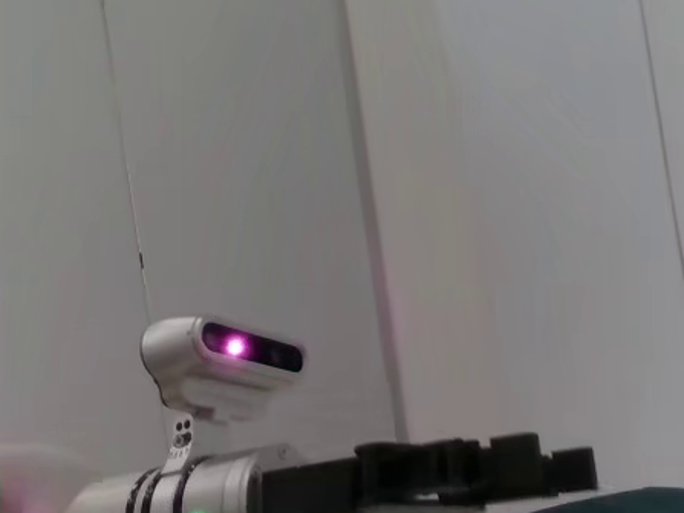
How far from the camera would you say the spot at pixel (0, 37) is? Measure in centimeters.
136.9
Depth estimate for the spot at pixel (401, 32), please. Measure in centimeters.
116.1
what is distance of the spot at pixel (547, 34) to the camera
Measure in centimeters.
83.0
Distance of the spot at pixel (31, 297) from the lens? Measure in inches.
54.4
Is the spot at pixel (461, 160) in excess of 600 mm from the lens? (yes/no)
Yes.
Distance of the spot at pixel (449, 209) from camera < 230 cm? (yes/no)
Yes.
